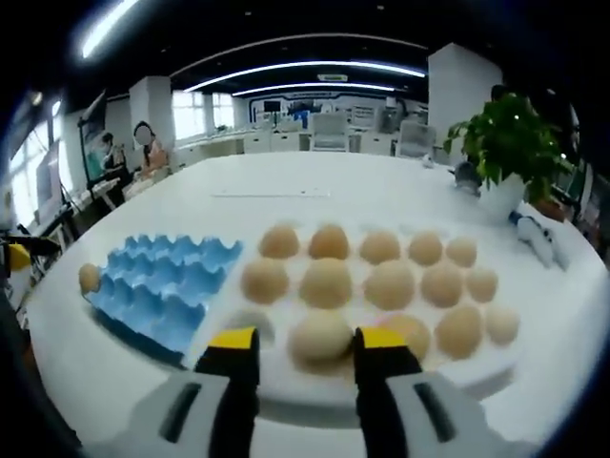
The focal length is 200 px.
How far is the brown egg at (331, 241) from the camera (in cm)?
19.4
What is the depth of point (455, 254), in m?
0.169
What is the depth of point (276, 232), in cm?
20.2
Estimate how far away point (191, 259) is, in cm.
18.7
